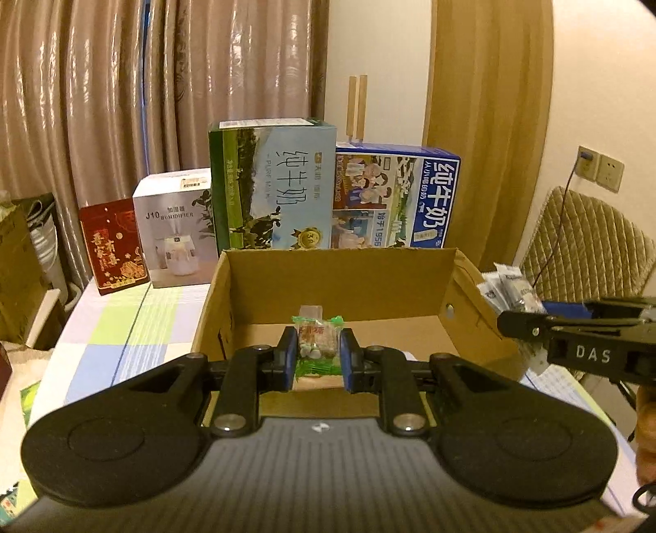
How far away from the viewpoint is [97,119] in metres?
1.011

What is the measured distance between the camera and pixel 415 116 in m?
0.663

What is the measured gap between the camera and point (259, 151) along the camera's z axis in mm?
448

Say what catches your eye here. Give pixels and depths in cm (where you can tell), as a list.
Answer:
- quilted chair [591,250]
- small green-edged candy packet [318,342]
- red box [112,246]: 45.1 cm
- white humidifier box [176,230]: 47.1 cm
- open cardboard box [340,279]: 42.6 cm
- green milk carton case [273,185]: 48.3 cm

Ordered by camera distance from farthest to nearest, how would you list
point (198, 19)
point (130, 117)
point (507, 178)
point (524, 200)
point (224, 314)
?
point (130, 117), point (198, 19), point (524, 200), point (507, 178), point (224, 314)

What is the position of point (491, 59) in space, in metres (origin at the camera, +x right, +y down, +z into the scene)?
(0.445, -0.522, 0.575)

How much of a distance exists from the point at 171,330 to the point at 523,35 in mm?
1119

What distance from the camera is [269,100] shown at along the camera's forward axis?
1.267 metres

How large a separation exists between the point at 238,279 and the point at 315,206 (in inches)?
7.83

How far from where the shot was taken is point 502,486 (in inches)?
1.38

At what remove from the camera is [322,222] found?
0.549 metres

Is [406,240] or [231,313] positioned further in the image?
[406,240]

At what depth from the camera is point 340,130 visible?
43.80 inches

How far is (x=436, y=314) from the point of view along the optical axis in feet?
1.604

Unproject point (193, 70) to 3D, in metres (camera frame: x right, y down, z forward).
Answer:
(-0.554, -0.825, 1.061)

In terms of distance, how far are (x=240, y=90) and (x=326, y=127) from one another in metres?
0.936

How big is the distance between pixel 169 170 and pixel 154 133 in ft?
0.622

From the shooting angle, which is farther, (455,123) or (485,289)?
(455,123)
